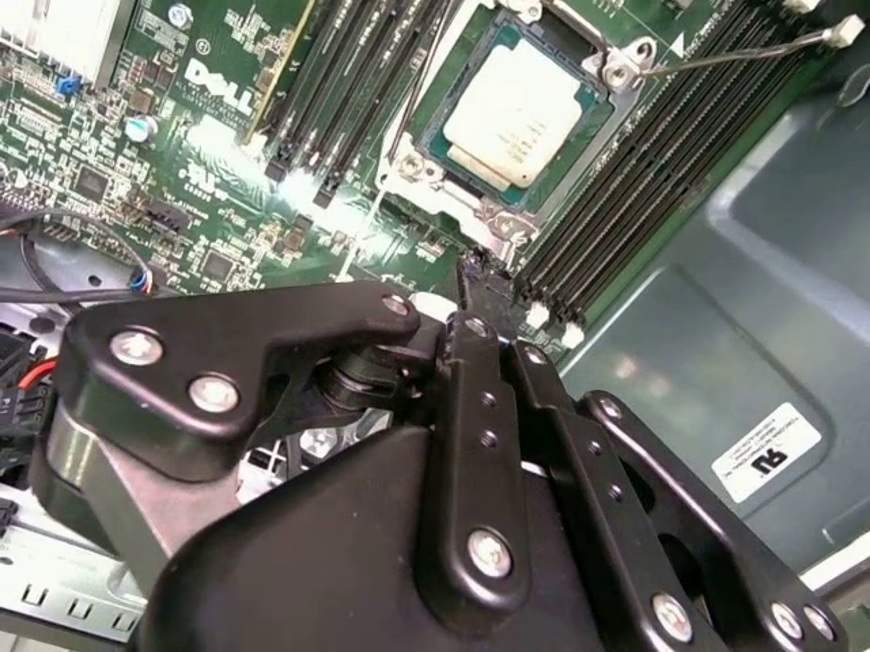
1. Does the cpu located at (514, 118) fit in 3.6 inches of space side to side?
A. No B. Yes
B.
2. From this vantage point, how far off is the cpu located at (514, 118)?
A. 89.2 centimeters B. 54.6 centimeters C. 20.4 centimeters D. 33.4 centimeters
C.
